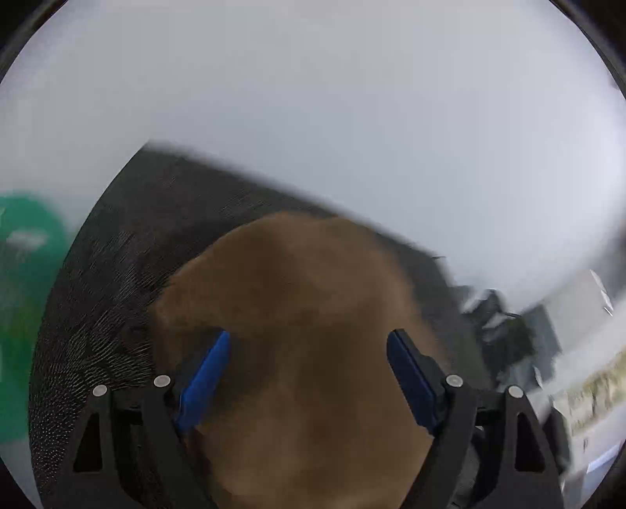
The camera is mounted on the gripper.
* **distance from the surface at <303, 79> to the surface at <407, 217>:** 35.5 cm
* **farther from lens, the surface at <407, 217> or the surface at <184, 82>:** the surface at <407, 217>
* **distance from camera to the surface at <436, 420>:** 5.7 cm
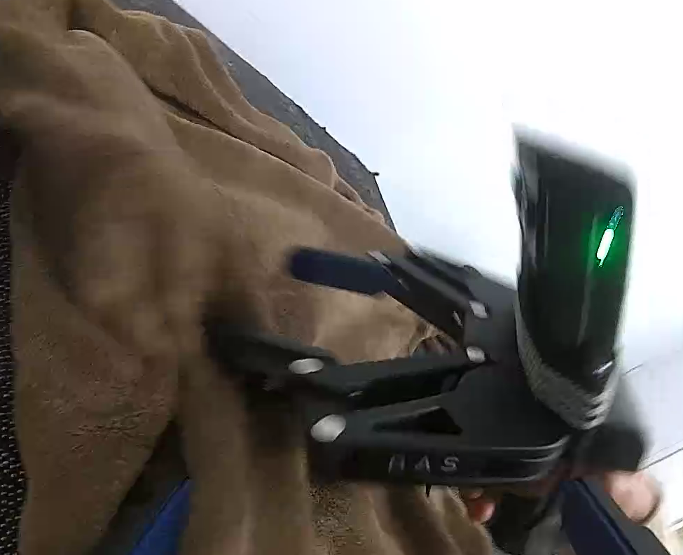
* **distance from the surface at <535, 539> to the surface at <545, 50>:** 72.4 cm
* **farther from lens, the surface at <535, 539> or the surface at <545, 50>:** the surface at <545, 50>
* **distance from camera to the surface at <214, 2>:** 46.2 cm
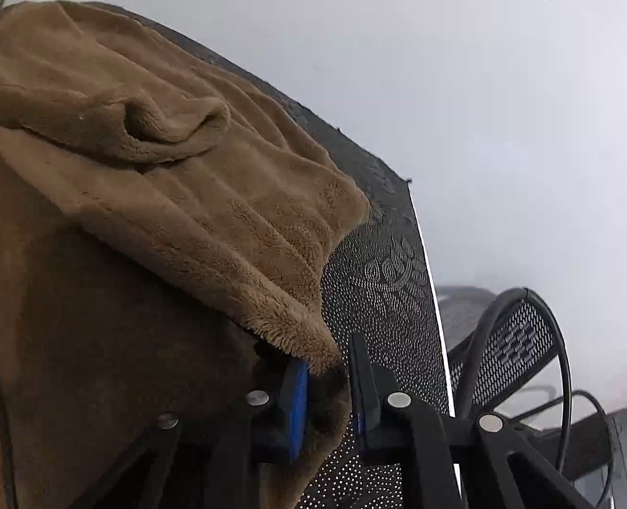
* **distance from the surface at <178, 309> to the surface at <252, 314>:** 4.3 cm
* **farther from lens, the surface at <388, 382> or the surface at <178, 309>:** the surface at <178, 309>
* **distance from camera to the surface at <264, 207>:** 17.9 cm
